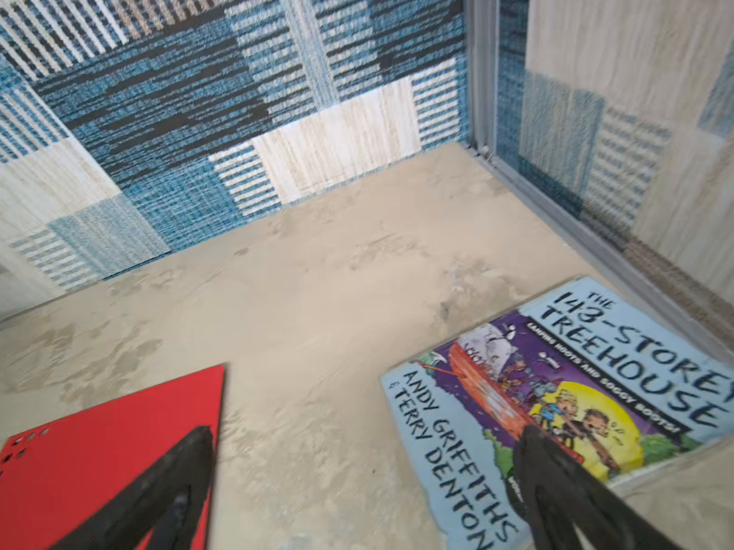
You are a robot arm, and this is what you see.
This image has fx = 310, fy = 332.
- point [281, 50] distance from viewpoint (inches): 16.0
- nearer to lens (point [662, 130] / point [388, 101]): point [662, 130]
- point [161, 198] z-depth (inches): 19.2
- point [57, 503] distance from lens (inches): 11.0
- point [672, 409] z distance from camera (inches): 7.4
- line length point [672, 409] to point [388, 101] (inches): 18.0
- true distance point [281, 50] to point [705, 495] (inches): 21.6
- point [705, 495] distance to camera (inches): 7.0
